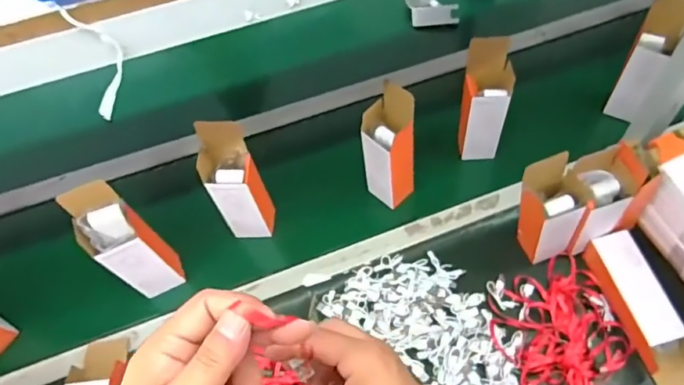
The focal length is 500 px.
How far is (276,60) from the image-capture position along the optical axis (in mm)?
1285

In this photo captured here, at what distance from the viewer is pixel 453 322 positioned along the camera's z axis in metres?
0.775

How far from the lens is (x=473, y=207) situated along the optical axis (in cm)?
88.2

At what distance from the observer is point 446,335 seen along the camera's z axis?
0.755m

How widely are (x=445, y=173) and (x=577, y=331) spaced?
23.10 inches

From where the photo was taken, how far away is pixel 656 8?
2.593 ft

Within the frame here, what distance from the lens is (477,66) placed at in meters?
0.808

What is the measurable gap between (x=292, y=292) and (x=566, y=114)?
79.6 centimetres

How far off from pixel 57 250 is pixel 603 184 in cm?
90.9

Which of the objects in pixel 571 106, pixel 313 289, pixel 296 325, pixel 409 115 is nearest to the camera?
pixel 296 325

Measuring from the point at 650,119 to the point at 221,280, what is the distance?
820 millimetres

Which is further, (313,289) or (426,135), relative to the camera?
(426,135)

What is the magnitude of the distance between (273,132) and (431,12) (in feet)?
1.519

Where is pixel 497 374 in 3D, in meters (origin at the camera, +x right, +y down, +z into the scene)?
(0.230, 0.269, 0.719)

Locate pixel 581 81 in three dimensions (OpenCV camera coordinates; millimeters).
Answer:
(571, -263, 1133)

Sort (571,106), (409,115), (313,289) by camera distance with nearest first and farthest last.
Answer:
(409,115), (313,289), (571,106)

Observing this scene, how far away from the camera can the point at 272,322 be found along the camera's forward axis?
1.010 ft

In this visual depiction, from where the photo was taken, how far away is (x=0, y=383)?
2.767 feet

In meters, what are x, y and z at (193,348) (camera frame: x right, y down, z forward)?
(-0.084, 0.090, 0.300)

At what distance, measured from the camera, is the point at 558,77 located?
1162 millimetres

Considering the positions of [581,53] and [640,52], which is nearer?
[640,52]

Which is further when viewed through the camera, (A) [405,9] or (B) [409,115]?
(A) [405,9]

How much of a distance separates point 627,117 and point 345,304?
0.601 meters
